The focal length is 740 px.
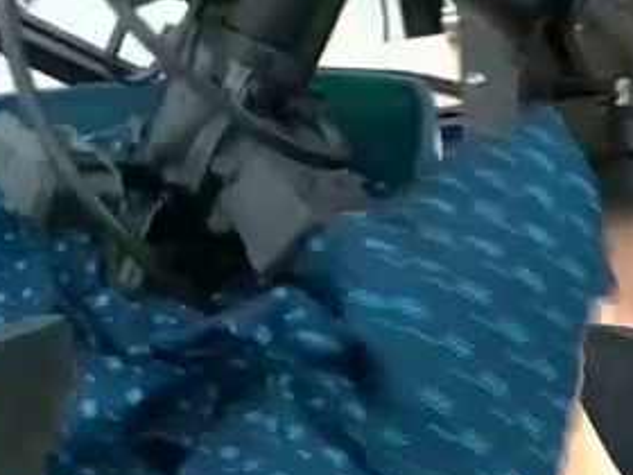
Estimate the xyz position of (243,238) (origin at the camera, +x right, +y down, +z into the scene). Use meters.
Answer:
(-0.028, 0.000, 0.272)

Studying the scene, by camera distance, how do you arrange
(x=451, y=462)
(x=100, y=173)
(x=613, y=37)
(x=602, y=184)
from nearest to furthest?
(x=451, y=462) < (x=100, y=173) < (x=613, y=37) < (x=602, y=184)

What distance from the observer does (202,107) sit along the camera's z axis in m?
0.277

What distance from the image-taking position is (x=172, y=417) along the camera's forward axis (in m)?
0.246

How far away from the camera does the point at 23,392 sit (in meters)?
0.090

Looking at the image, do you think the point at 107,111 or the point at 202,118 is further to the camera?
the point at 107,111

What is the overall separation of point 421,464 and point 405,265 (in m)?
0.057

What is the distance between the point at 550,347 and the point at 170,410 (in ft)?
0.403

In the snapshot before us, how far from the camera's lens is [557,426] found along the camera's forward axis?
0.701 ft

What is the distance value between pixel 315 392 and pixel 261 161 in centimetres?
9.4

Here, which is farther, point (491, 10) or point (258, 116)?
point (491, 10)

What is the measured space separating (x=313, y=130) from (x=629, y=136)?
214mm

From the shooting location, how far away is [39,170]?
0.237 metres

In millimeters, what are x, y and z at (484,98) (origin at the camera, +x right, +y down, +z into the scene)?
(106, -89, 477)

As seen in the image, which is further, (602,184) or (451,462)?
(602,184)

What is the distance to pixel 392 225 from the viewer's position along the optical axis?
0.749 feet

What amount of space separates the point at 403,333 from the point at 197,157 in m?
0.113

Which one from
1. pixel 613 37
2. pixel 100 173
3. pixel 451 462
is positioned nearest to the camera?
pixel 451 462

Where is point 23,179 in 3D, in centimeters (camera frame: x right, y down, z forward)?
(-10.0, -2.0, 24.1)

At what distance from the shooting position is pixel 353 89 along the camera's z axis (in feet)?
1.167

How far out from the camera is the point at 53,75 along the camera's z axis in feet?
1.350

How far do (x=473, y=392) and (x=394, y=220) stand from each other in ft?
0.184

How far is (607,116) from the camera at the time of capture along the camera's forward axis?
0.397 meters
